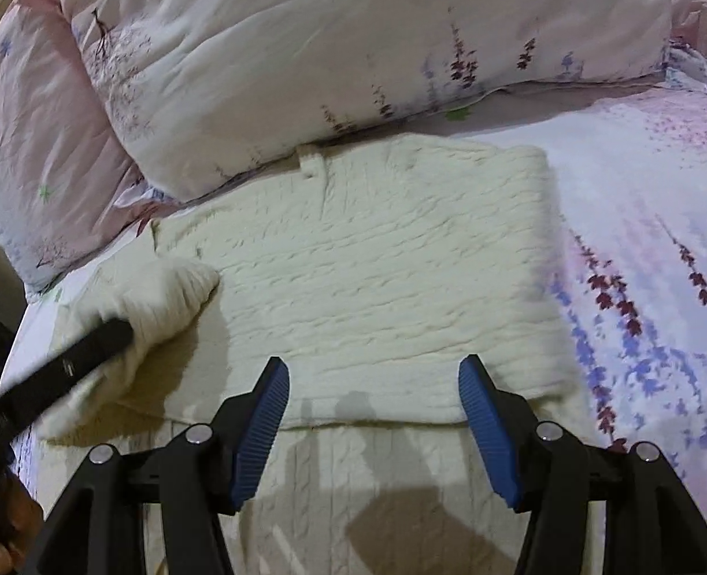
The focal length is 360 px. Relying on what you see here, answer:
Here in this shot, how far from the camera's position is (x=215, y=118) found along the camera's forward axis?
23.5 centimetres

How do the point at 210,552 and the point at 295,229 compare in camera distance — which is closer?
the point at 210,552

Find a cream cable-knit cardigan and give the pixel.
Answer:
[377,293]

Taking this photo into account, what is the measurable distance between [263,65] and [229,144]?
0.080 metres

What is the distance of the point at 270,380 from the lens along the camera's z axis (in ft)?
0.344

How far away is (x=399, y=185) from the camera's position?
0.214 m

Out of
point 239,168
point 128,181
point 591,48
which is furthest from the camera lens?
point 128,181

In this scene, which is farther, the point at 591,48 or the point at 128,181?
the point at 128,181

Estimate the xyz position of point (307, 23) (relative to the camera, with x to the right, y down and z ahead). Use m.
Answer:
(-0.031, -0.161, 0.173)

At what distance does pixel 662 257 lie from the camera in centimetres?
13.0

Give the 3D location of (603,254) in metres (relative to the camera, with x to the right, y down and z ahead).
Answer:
(0.126, -0.016, 0.146)

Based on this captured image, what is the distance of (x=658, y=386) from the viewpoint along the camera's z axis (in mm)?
104

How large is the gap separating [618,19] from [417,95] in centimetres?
17.4

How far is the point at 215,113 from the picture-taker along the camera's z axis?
0.759ft

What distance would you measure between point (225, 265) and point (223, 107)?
0.117 m

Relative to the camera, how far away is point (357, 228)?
0.688ft

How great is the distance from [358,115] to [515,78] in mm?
127

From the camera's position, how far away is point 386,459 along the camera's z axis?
13.2 centimetres
